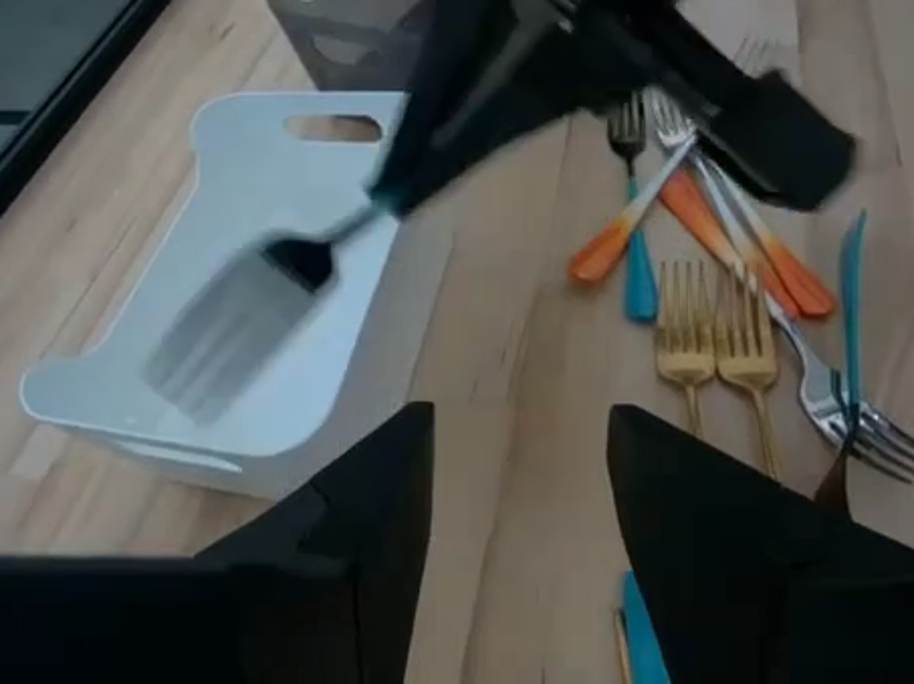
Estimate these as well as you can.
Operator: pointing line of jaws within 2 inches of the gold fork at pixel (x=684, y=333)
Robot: No.
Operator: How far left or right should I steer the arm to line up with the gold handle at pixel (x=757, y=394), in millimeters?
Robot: right 116
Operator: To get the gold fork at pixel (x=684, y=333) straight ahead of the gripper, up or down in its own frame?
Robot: down
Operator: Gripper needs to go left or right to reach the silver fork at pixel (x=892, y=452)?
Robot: right
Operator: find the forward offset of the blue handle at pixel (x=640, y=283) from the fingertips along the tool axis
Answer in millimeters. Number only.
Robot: 223
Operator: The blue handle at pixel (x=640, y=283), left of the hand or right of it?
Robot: right
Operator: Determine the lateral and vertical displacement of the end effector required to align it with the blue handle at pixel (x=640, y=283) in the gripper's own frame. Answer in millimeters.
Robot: right 74; down 37
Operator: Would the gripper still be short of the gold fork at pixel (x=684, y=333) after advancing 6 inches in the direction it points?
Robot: Yes.
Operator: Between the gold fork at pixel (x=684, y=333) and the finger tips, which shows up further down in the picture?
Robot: The finger tips.
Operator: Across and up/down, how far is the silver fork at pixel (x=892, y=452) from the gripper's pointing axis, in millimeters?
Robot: right 163; down 86
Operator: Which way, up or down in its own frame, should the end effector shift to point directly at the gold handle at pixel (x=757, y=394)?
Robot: down
